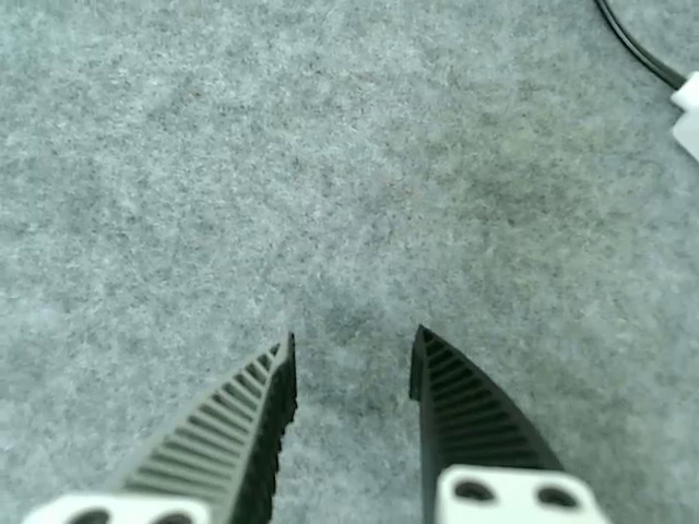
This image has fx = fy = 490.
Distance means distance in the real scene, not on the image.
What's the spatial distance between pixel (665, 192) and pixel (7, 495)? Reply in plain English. Roughly 9.1 inches in a straight line.
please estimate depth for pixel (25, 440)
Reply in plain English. 5.7 inches.
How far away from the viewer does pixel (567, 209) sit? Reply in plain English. About 6.6 inches.
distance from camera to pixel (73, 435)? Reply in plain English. I'd say 5.7 inches.
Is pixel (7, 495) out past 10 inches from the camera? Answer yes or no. no
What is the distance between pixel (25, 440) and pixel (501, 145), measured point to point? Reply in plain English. Estimated: 6.9 inches.
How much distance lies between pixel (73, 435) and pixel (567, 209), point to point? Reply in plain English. It's about 6.7 inches.
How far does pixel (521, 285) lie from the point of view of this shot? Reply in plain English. 6.4 inches.
